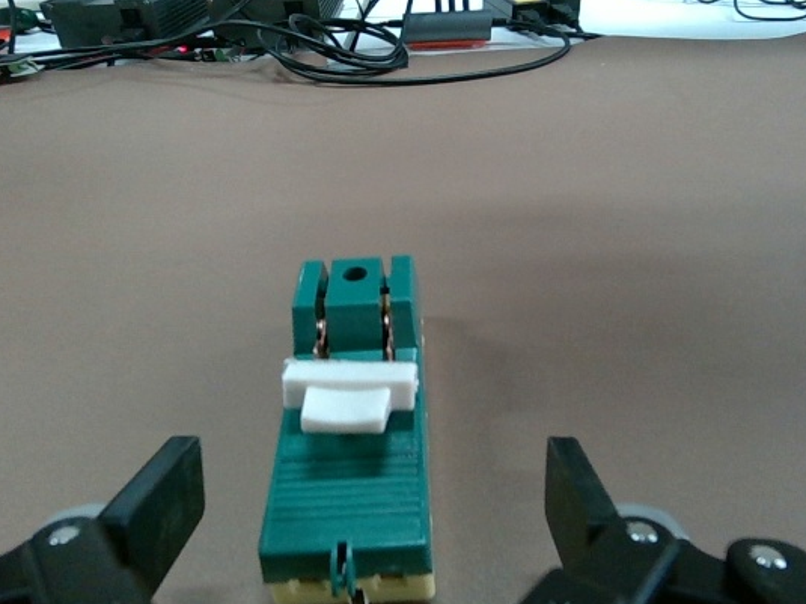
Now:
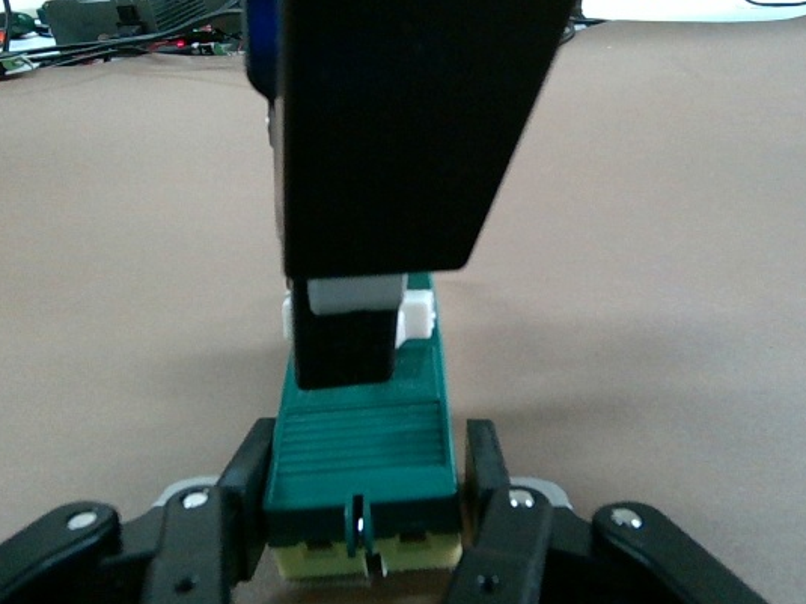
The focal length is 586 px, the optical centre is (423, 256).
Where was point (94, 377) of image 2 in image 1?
[105, 404]
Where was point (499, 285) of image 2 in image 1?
[482, 321]
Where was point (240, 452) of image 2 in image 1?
on the gripper
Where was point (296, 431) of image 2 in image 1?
[288, 479]
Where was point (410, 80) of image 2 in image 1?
moved
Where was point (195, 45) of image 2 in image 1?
[197, 51]
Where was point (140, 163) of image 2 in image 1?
[145, 180]
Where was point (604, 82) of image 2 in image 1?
[595, 104]
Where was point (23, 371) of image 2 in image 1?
[39, 397]
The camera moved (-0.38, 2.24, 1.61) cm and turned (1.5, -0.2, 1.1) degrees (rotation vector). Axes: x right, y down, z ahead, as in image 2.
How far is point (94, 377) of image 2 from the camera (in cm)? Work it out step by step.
Match in image 1: (105, 404)
Lens distortion: small
Corrected for the turn = (105, 404) rotated by (-1.5, 0.2, -1.1) degrees = (108, 426)
Disparity in y = 426 - 377 = 49 px
Pixels from centre = 426 - 256 = 170 px
Depth = (focal length × move down - pixels from centre × move ahead) / disparity = (586 × 2.24 - 170 × 1.61) / 49 = (1312.64 - 273.7) / 49 = 1038.94 / 49 = 21.2 cm
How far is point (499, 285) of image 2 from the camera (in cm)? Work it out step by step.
Match in image 1: (482, 321)
Lens distortion: small
Corrected for the turn = (482, 321) rotated by (-1.5, 0.2, -1.1) degrees = (486, 335)
Disparity in y = 335 - 285 = 50 px
Pixels from centre = 335 - 256 = 79 px
Depth = (focal length × move down - pixels from centre × move ahead) / disparity = (586 × 2.24 - 79 × 1.61) / 50 = (1312.64 - 127.19) / 50 = 1185.45 / 50 = 23.7 cm
